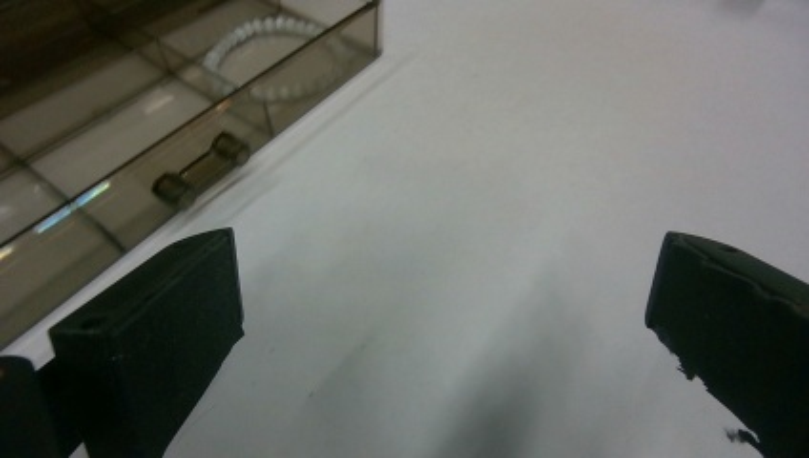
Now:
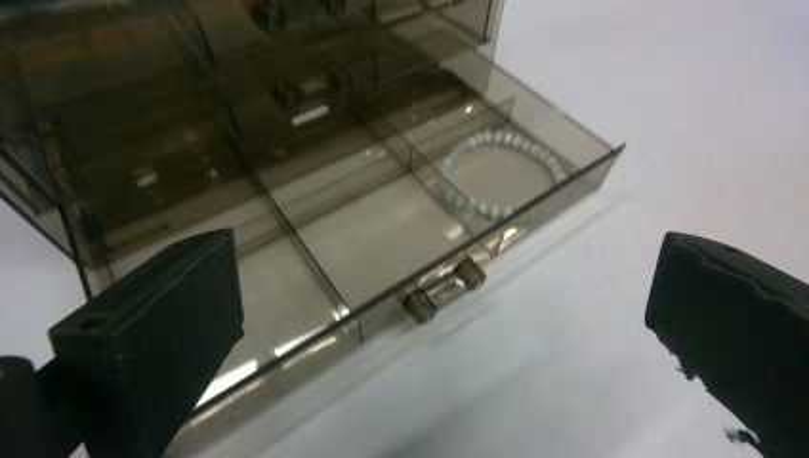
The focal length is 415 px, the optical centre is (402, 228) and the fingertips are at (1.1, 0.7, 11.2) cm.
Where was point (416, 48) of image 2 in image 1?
out of view
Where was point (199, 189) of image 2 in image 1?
out of view
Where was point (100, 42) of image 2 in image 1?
out of view
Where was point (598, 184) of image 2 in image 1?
[376, 48]
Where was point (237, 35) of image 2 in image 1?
out of view
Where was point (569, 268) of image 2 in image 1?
[355, 130]
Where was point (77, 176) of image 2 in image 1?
out of view
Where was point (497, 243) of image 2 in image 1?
[263, 117]
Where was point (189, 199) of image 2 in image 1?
out of view
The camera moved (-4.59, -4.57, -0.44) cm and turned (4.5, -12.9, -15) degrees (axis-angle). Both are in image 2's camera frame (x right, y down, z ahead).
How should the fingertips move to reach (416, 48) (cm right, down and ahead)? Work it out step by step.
Match in image 1: out of view, so can't triangulate
Depth ≈ 20.7 cm
Right of the camera = (x − centre x) × depth ÷ focal length = (416 − 402) × 20.7 ÷ 415 = 0.7 cm
Down from the camera = (y − centre y) × depth ÷ focal length = (48 − 228) × 20.7 ÷ 415 = -9.0 cm
From the fingertips = (right, down, depth) − fingertips = (0.7, -9.0, 20.7) − (1.1, 0.7, 11.2) = (-0.4, -9.7, 9.5) cm
If I closed now, would that point be between the fingertips? no
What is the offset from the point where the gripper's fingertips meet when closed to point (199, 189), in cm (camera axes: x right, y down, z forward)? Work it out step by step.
Match in image 1: out of view, so can't triangulate
Depth ≈ 18.6 cm
Right of the camera = (x − centre x) × depth ÷ focal length = (199 − 402) × 18.6 ÷ 415 = -9.1 cm
Down from the camera = (y − centre y) × depth ÷ focal length = (189 − 228) × 18.6 ÷ 415 = -1.7 cm
From the fingertips = (right, down, depth) − fingertips = (-9.1, -1.7, 18.6) − (1.1, 0.7, 11.2) = (-10.2, -2.4, 7.4) cm
If I closed now, would that point be between the fingertips? no
